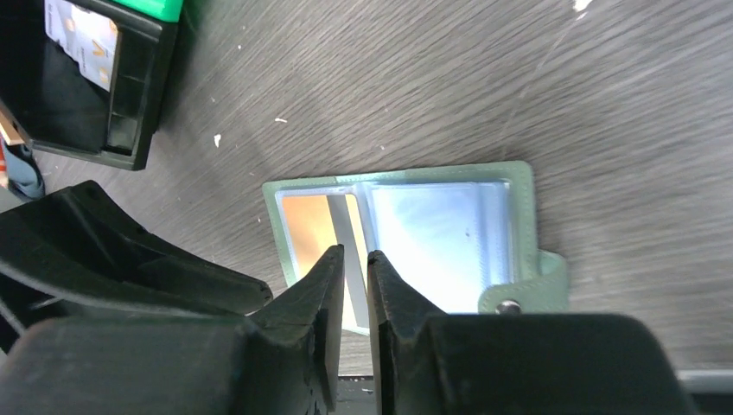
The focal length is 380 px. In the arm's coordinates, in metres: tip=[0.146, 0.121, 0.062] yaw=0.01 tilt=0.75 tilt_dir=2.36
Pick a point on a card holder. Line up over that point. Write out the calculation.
Card holder: at (433, 234)
Spot straight below the gripper: (415, 214)
Gap right in the image ≈ 0.011 m
Gap up in the image ≈ -0.009 m
Image right, in the arm's axes = (cos(yaw), sin(yaw)) = (cos(0.01), sin(0.01)) = (1.000, 0.010)
Image up, in the arm's axes = (-sin(yaw), cos(yaw)) = (-0.010, 1.000)
Move = gap right × image right + gap up × image up = 0.011 × (1.000, 0.010) + (-0.009) × (-0.010, 1.000) = (0.011, -0.009) m
Target = tip + move = (0.146, 0.121) + (0.011, -0.009) = (0.157, 0.112) m
Distance to move = √(0.011² + (-0.009)²) = 0.014 m
Lined up already (within 0.02 m)? 0.014 < 0.02, so yes
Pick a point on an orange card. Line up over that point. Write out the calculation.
Orange card: at (307, 228)
Spot straight below the gripper: (415, 214)
Gap right in the image ≈ -0.071 m
Gap up in the image ≈ -0.024 m
Image right, in the arm's axes = (cos(yaw), sin(yaw)) = (cos(0.01), sin(0.01)) = (1.000, 0.010)
Image up, in the arm's axes = (-sin(yaw), cos(yaw)) = (-0.010, 1.000)
Move = gap right × image right + gap up × image up = -0.071 × (1.000, 0.010) + (-0.024) × (-0.010, 1.000) = (-0.071, -0.025) m
Target = tip + move = (0.146, 0.121) + (-0.071, -0.025) = (0.075, 0.096) m
Distance to move = √((-0.071)² + (-0.025)²) = 0.075 m
Lined up already (within 0.02 m)? 0.075 ≥ 0.02, so no
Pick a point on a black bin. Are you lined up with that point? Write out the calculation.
Black bin: at (130, 104)
Spot straight below the gripper: (415, 214)
Gap right in the image ≈ -0.186 m
Gap up in the image ≈ 0.050 m
Image right, in the arm's axes = (cos(yaw), sin(yaw)) = (cos(0.01), sin(0.01)) = (1.000, 0.010)
Image up, in the arm's axes = (-sin(yaw), cos(yaw)) = (-0.010, 1.000)
Move = gap right × image right + gap up × image up = -0.186 × (1.000, 0.010) + 0.050 × (-0.010, 1.000) = (-0.186, 0.048) m
Target = tip + move = (0.146, 0.121) + (-0.186, 0.048) = (-0.040, 0.169) m
Distance to move = √((-0.186)² + 0.048²) = 0.192 m
Lined up (within 0.02 m)? 0.192 ≥ 0.02, so no
